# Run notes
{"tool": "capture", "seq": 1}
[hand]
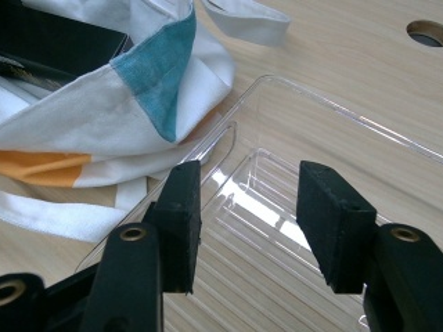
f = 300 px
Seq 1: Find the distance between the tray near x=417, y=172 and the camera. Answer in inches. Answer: approx. 9.3 inches
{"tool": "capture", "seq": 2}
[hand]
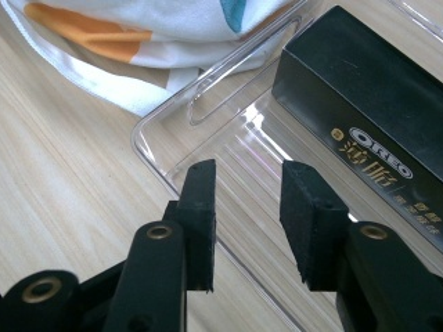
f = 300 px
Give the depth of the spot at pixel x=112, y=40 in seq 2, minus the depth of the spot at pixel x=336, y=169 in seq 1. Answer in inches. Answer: -1.5 inches
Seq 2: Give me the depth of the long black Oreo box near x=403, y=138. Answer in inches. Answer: approx. 6.2 inches
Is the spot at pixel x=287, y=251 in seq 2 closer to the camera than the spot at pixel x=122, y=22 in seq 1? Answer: yes
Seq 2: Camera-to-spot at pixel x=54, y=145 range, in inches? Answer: approx. 8.6 inches
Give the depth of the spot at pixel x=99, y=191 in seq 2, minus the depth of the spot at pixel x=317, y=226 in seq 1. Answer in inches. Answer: 4.8 inches
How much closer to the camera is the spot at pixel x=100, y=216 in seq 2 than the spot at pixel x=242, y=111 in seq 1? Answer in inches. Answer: 2.8 inches
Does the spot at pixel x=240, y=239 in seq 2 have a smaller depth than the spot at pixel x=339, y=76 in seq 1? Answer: yes
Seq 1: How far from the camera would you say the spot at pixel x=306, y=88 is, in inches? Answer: approx. 11.4 inches
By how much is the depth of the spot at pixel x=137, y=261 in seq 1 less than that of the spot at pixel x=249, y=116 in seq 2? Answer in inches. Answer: 6.4 inches
